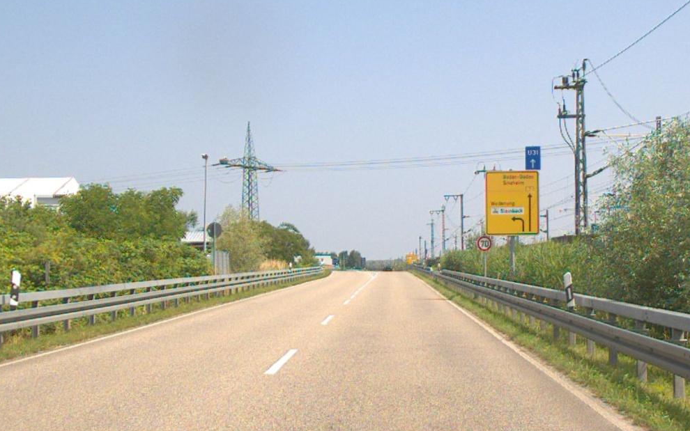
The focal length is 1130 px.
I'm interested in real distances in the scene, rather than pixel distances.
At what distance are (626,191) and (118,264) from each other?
16.6 m

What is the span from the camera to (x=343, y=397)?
12.2m

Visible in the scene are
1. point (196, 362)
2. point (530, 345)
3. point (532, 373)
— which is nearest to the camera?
point (532, 373)

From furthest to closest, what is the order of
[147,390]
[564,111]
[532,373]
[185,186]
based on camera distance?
[564,111]
[185,186]
[532,373]
[147,390]

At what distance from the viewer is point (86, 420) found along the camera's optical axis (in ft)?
34.2

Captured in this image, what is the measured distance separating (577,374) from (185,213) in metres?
34.9

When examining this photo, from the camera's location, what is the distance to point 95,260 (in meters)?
31.1

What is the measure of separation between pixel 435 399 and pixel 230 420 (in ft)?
8.32

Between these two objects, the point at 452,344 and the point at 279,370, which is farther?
the point at 452,344

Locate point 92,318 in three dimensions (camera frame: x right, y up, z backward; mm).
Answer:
(-5599, -2194, -25343)

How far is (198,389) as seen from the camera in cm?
1289

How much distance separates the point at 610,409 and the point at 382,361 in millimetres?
5477

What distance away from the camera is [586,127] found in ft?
190

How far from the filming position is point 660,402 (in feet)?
34.8

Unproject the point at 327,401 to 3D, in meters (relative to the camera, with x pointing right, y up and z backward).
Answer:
(-0.18, -1.87, -11.84)

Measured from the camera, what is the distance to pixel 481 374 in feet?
47.6

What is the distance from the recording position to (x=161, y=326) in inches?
944

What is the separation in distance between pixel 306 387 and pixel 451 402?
1.99m

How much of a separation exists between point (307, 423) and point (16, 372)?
6016 millimetres

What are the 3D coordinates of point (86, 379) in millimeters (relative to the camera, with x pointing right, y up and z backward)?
(-3159, -1912, -13922)

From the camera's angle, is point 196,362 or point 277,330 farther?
point 277,330

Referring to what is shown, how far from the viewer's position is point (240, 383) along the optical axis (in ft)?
43.8

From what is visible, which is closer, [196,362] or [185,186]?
[196,362]
